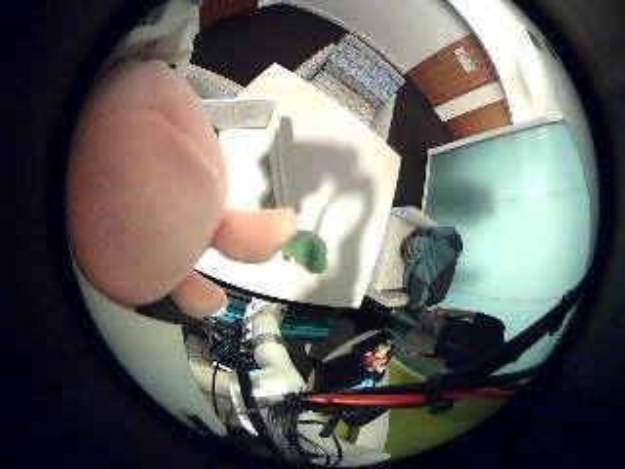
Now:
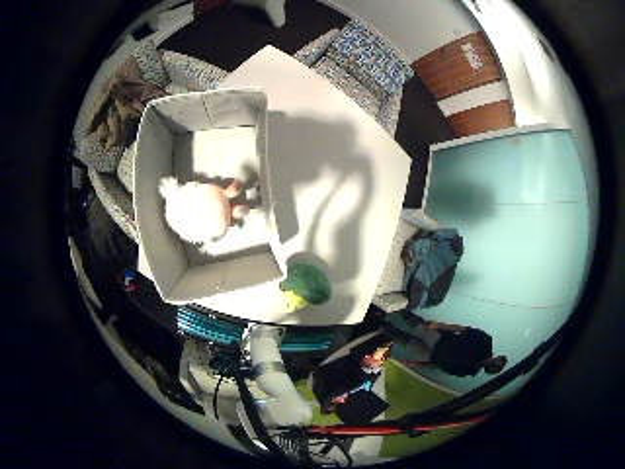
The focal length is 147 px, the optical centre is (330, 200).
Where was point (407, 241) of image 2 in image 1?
[405, 239]
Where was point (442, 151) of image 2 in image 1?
[440, 154]
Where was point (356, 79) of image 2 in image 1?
[352, 90]
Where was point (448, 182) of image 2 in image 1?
[447, 184]
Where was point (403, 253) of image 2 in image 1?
[401, 250]
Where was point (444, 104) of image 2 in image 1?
[441, 110]
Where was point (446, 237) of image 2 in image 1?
[444, 235]
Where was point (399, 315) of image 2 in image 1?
[400, 311]
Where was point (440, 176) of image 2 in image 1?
[439, 179]
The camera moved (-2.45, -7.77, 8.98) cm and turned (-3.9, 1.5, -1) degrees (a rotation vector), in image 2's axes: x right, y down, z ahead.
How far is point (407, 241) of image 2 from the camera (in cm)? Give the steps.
Same point in image 1: (405, 239)
Lens distortion: too large to triangulate
Depth by eye: about 115.3 cm
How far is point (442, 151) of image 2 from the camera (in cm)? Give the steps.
Same point in image 1: (440, 154)
Lens distortion: too large to triangulate
Depth by eye: about 212.4 cm
